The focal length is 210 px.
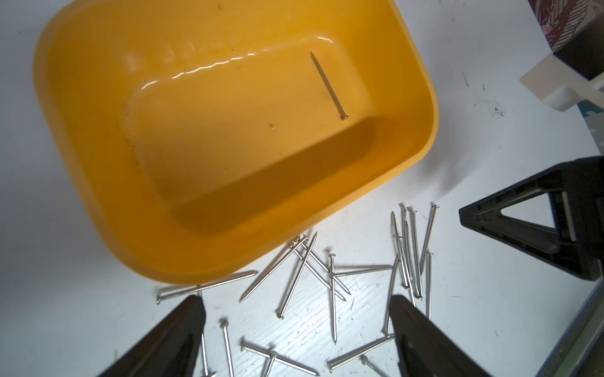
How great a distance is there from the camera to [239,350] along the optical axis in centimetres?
17.1

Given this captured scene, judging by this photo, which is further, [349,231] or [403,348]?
[349,231]

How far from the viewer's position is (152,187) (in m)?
0.17

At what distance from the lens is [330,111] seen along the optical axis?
8.57 inches

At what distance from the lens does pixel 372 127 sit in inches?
8.78

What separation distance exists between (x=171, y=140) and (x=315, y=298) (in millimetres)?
179

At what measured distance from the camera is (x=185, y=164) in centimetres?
17.4

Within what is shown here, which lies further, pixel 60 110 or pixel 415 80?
pixel 415 80

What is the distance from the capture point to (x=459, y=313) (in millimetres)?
236

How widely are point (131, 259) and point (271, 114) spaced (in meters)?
0.15

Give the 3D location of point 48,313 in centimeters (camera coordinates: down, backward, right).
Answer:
(8.2, -14.3, -16.9)

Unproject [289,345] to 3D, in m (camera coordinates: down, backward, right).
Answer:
(0.130, -0.182, -0.008)

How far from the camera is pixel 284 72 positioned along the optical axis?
0.21 meters

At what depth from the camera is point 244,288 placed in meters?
0.18

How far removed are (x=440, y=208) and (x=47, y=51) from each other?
337mm

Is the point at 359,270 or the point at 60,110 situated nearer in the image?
the point at 60,110

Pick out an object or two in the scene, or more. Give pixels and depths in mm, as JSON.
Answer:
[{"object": "scattered thin dark-grey metal nails", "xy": [333, 287], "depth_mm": 193}, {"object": "single nail", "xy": [329, 86], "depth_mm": 218}]

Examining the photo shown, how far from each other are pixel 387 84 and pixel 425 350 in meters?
0.19
